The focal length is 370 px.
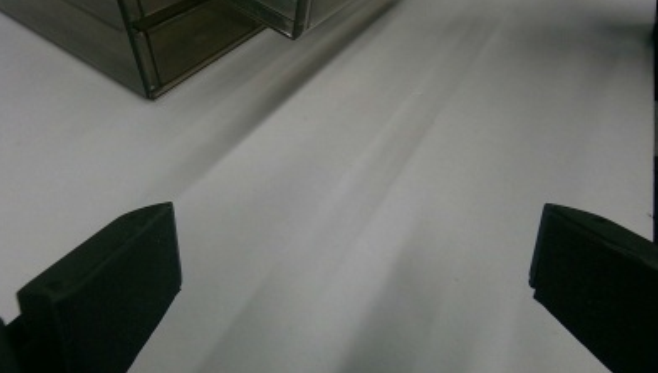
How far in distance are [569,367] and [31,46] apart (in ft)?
0.952

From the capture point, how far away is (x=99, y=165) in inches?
6.09

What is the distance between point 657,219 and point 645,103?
10.7 cm

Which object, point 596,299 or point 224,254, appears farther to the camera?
point 224,254

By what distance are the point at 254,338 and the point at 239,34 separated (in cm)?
16.9

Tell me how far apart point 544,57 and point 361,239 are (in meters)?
0.214

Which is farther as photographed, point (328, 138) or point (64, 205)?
point (328, 138)

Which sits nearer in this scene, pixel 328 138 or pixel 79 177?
pixel 79 177

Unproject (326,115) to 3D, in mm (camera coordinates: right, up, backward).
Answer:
(-1, 38, -195)

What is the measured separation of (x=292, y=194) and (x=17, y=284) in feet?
0.342

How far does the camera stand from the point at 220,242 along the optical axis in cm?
14.3

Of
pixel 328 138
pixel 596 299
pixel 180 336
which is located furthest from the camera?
pixel 328 138

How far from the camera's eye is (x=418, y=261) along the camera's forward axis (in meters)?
0.152

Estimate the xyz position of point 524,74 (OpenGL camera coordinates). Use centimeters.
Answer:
(13.2, 7.5, -24.8)

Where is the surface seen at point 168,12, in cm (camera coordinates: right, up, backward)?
(-7.1, 7.7, -16.1)

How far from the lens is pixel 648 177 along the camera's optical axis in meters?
0.206

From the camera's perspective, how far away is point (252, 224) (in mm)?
150

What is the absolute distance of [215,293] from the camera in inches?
5.16

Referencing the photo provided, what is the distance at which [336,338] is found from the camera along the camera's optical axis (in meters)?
0.129

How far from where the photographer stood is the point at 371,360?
0.413 feet

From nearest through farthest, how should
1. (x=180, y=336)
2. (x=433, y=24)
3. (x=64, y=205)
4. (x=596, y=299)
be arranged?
(x=596, y=299) → (x=180, y=336) → (x=64, y=205) → (x=433, y=24)

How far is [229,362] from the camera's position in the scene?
119 mm

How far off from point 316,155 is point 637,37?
312 millimetres
